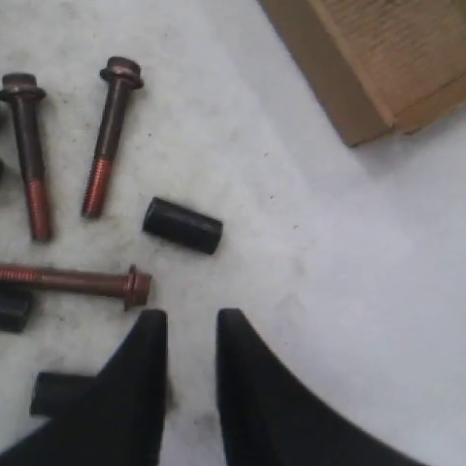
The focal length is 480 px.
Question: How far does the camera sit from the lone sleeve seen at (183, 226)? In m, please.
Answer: That's 0.207 m.

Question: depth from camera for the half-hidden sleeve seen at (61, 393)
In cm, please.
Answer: 19.0 cm, roughly.

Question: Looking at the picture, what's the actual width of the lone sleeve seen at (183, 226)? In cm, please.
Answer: The lone sleeve seen at (183, 226): about 1.7 cm.

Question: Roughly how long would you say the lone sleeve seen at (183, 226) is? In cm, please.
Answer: 3.5 cm end to end.

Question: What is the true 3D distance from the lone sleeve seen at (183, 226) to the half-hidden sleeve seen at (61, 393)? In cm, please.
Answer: About 8.3 cm, straight-line.

